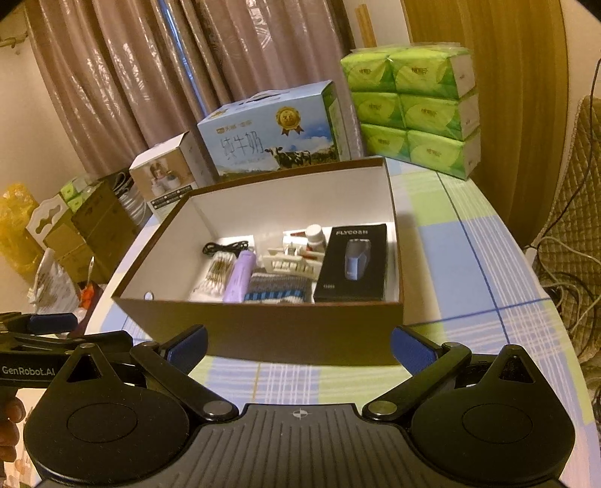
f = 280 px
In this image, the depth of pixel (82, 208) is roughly ninety-four centimetres.
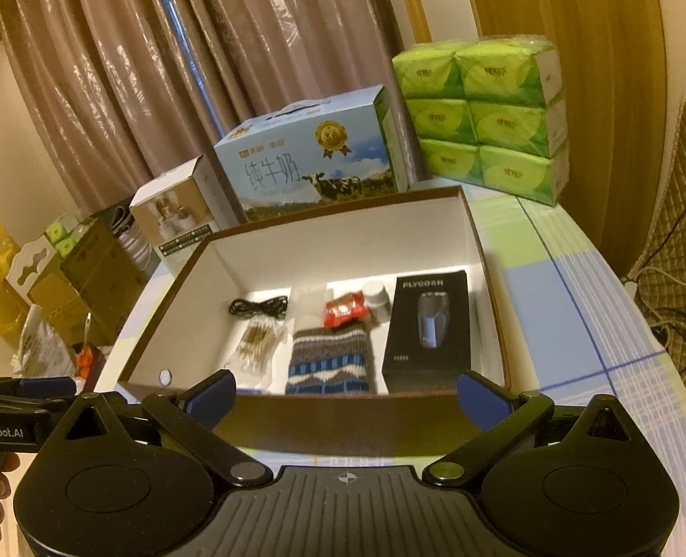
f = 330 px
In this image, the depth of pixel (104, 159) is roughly one hundred twenty-nine centimetres.
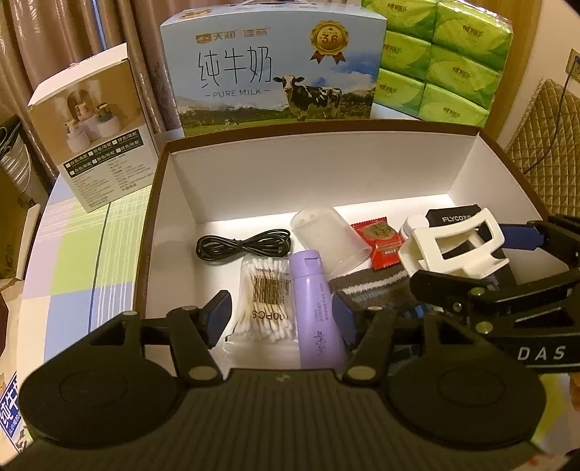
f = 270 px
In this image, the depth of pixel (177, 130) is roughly forty-two centimetres.
